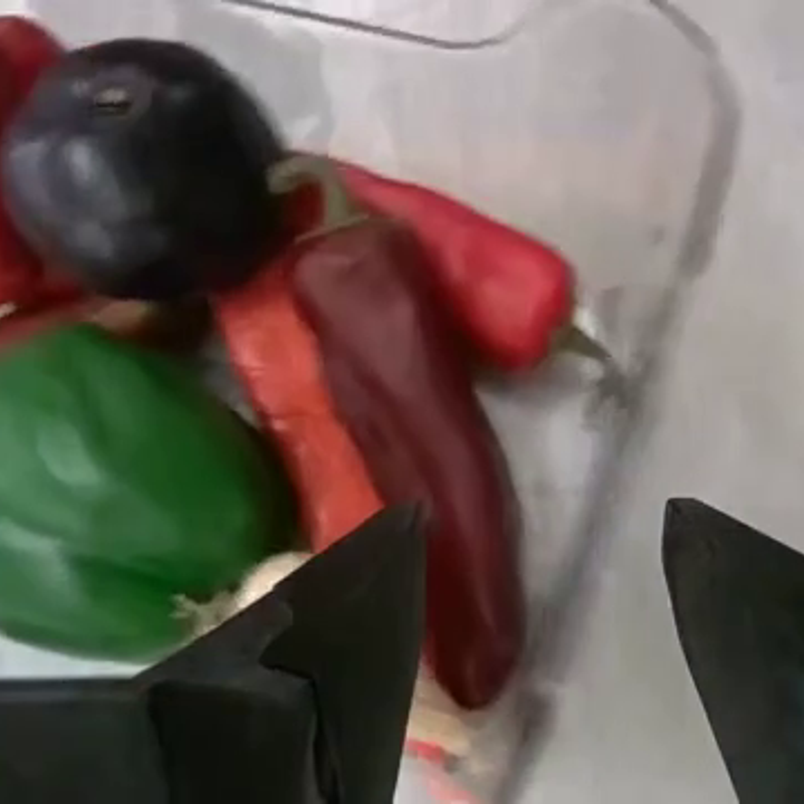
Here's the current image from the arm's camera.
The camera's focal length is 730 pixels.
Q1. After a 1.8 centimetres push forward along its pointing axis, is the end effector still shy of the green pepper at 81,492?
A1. yes

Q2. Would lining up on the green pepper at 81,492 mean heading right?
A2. no

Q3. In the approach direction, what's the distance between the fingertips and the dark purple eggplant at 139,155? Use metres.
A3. 0.066

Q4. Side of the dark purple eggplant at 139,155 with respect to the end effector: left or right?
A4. left

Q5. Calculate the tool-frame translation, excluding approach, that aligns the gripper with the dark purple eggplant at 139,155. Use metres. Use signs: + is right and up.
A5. [-0.083, 0.054]

